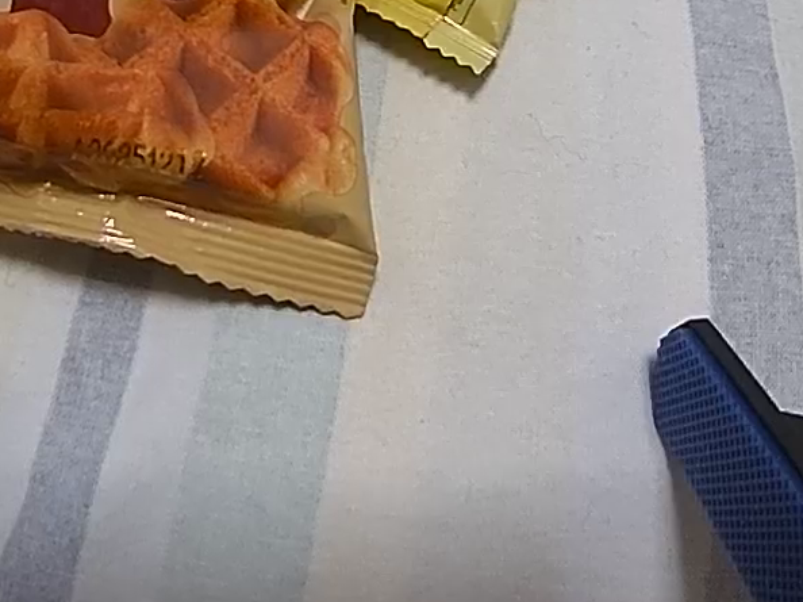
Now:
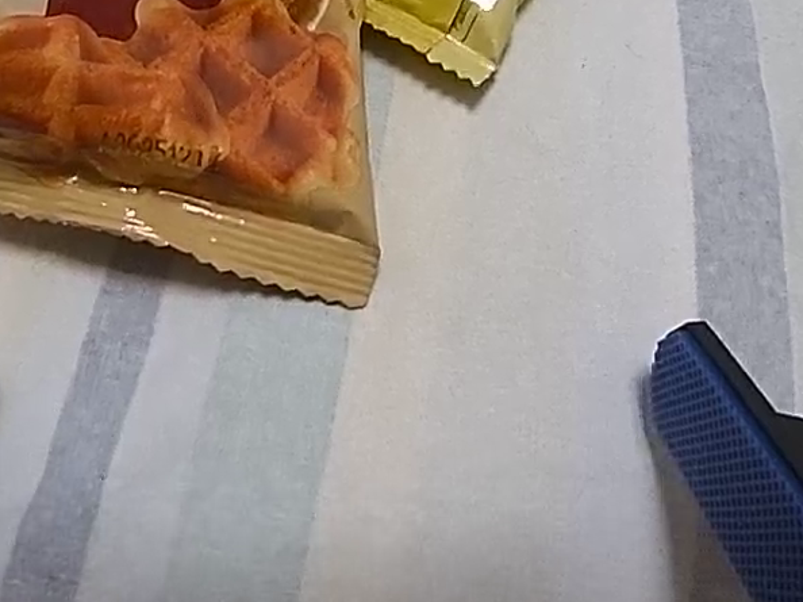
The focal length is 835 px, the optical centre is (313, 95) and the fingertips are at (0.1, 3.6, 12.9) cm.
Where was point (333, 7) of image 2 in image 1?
out of view
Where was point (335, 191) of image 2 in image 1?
[329, 195]
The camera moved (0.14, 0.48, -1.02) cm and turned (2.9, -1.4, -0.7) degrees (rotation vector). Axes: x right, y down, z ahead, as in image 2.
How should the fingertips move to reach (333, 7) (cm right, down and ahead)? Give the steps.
Same point in image 1: out of view, so can't triangulate
Estimated depth ≈ 13.8 cm
Right of the camera = (x - centre x) × depth / focal length = (333 - 313) × 13.8 / 835 = 0.3 cm
Down from the camera = (y - centre y) × depth / focal length = (7 - 95) × 13.8 / 835 = -1.5 cm
Offset = (right, down, depth) - fingertips = (0.3, -1.5, 13.8) - (0.1, 3.6, 12.9) = (0.2, -5.1, 0.9) cm
Would closing now pinch that exact spot? no
